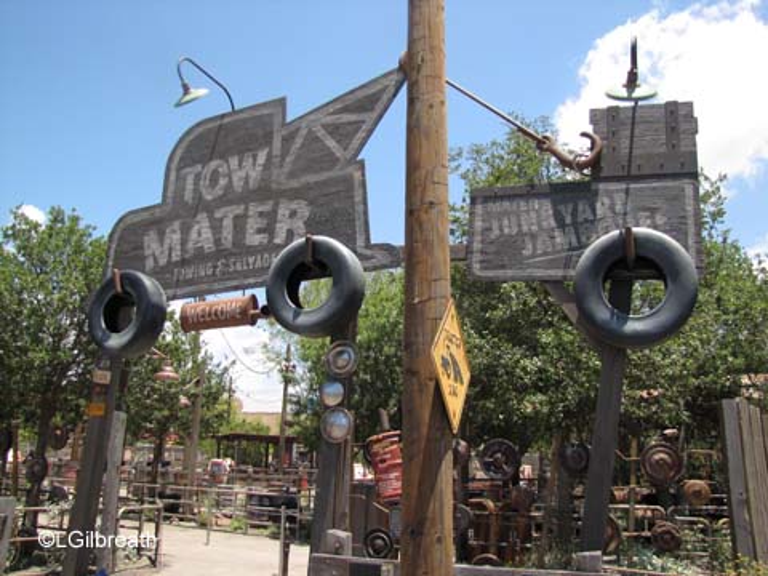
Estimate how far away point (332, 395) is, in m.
6.590
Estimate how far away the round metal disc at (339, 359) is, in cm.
669.1
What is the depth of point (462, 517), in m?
9.664
